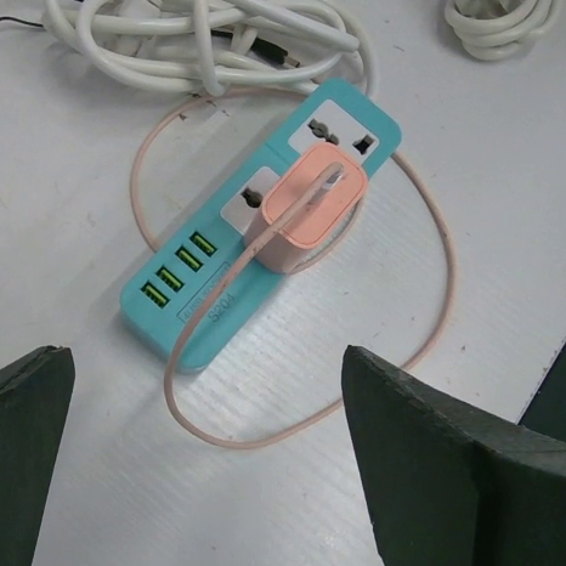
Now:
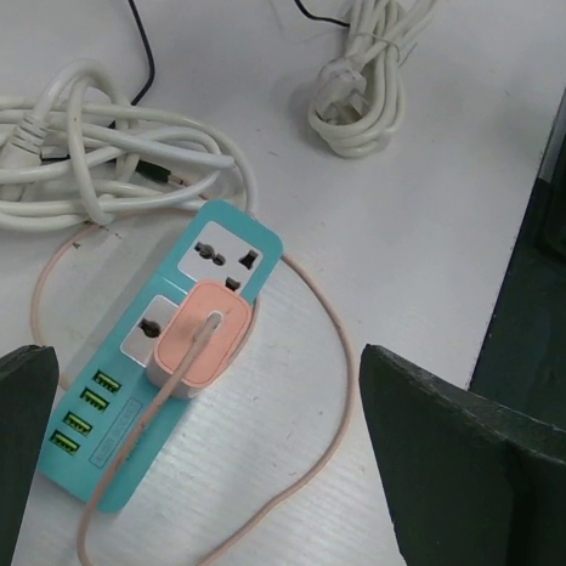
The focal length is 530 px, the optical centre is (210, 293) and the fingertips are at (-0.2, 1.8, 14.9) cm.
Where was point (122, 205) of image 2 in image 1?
[237, 76]
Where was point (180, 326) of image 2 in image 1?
[290, 185]
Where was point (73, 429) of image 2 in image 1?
[165, 283]
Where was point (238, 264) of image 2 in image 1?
[352, 147]
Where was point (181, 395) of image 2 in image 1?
[276, 268]
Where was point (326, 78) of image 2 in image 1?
out of view
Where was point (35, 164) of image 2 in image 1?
[156, 17]
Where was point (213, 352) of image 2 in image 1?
[321, 217]
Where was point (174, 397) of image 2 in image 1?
[268, 269]
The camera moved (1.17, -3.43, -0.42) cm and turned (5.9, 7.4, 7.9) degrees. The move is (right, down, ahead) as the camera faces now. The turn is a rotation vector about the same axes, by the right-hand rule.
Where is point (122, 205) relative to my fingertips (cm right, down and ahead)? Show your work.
Match in image 1: (237, 76)
Lens distortion: small
Without the rotation = (237, 76) rotated by (-5.9, -7.4, -7.9) degrees = (143, 139)
Parallax in y = 139 - 205 = -66 px
Pixels from centre = 139 - 293 = -154 px
Depth = (focal length · move down - pixels from centre · move ahead) / parallax = (530 · (-3.43) - (-154) · (-0.42)) / (-66) = (-1817.9 - 64.68) / (-66) = -1882.58 / (-66) = 28.5 cm
Right of the camera = (x - centre x) · depth / focal length = (122 - 210) · 28.5 / 530 = -4.7 cm
Down from the camera = (y - centre y) · depth / focal length = (205 - 293) · 28.5 / 530 = -4.7 cm
From the fingertips = (right, down, depth) - fingertips = (-4.7, -4.7, 28.5) - (-0.2, 1.8, 14.9) = (-4.5, -6.5, 13.6) cm
Is that point where the fingertips would close? no
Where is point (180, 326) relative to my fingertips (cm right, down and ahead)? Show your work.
Match in image 1: (290, 185)
Lens distortion: small
Without the rotation = (290, 185) rotated by (-5.9, -7.4, -7.9) degrees = (209, 236)
Parallax in y = 236 - 326 = -90 px
Pixels from centre = 236 - 293 = -57 px
Depth = (focal length · move down - pixels from centre · move ahead) / parallax = (530 · (-3.43) - (-57) · (-0.42)) / (-90) = (-1817.9 - 23.94) / (-90) = -1841.84 / (-90) = 20.5 cm
Right of the camera = (x - centre x) · depth / focal length = (180 - 210) · 20.5 / 530 = -1.2 cm
Down from the camera = (y - centre y) · depth / focal length = (326 - 293) · 20.5 / 530 = 1.3 cm
From the fingertips = (right, down, depth) - fingertips = (-1.2, 1.3, 20.5) - (-0.2, 1.8, 14.9) = (-1.0, -0.5, 5.6) cm
Is that point where the fingertips would close? no
